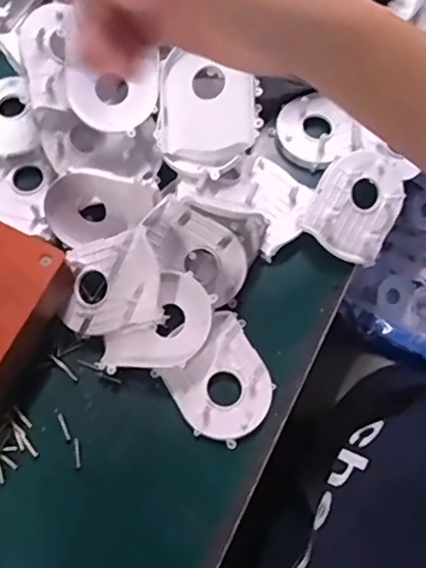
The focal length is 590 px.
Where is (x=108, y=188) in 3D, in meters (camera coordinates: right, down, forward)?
(-0.074, -0.068, 0.408)

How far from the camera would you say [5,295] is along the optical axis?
1.172 ft

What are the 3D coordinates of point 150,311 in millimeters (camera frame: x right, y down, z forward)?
(-43, 18, 393)

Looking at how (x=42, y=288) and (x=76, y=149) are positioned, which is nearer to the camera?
(x=42, y=288)

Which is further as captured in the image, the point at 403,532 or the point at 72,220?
the point at 72,220

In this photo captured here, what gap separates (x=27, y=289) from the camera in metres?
0.36

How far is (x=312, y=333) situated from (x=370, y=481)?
14.2 cm

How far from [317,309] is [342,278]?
30 mm

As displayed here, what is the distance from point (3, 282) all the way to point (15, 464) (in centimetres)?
12.4

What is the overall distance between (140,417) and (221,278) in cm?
11.1

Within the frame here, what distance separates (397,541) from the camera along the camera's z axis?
26.4cm

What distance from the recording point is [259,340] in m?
0.43

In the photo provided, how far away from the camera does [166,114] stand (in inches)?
15.82

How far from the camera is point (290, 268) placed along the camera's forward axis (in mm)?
439

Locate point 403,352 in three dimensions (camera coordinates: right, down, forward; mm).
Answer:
(188, 66, 595)

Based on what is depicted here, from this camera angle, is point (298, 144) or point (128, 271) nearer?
point (128, 271)

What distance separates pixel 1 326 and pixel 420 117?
27.2cm

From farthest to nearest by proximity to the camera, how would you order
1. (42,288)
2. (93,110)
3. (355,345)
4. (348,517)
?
(355,345), (93,110), (42,288), (348,517)

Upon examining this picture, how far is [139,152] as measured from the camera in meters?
0.44

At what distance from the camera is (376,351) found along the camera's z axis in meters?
0.61

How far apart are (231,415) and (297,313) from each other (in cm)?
9.2

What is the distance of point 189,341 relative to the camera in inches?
15.27

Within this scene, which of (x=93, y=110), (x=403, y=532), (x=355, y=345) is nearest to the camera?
(x=403, y=532)
